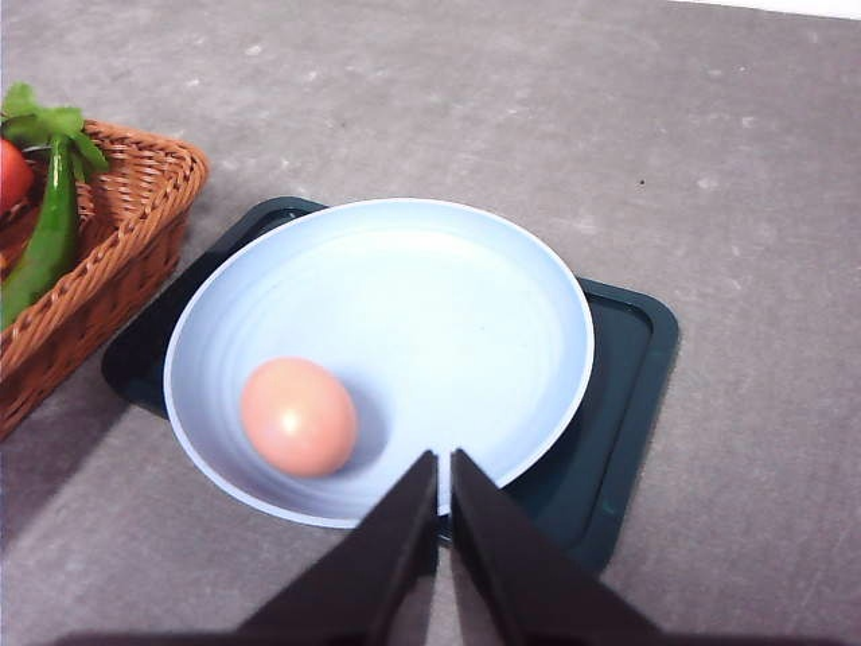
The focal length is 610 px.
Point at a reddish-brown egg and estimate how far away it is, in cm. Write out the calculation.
Location: (299, 416)
Opposite edges: (252, 371), (345, 463)
Size in pixels = √((345 − 252)² + (463 − 371)²) = 131 px
Physical size ≈ 5.5 cm
Depth = focal length × physical size / size in pixels = 610 × 5.5 / 131 = 25.6 cm
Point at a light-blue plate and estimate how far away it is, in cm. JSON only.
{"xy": [444, 310], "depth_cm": 32.3}
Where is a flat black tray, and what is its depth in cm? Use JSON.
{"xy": [626, 405], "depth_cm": 28.3}
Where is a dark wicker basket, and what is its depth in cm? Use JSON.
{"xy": [123, 257], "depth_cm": 29.0}
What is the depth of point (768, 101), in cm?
45.0
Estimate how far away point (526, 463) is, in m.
0.24
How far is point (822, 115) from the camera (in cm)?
43.4
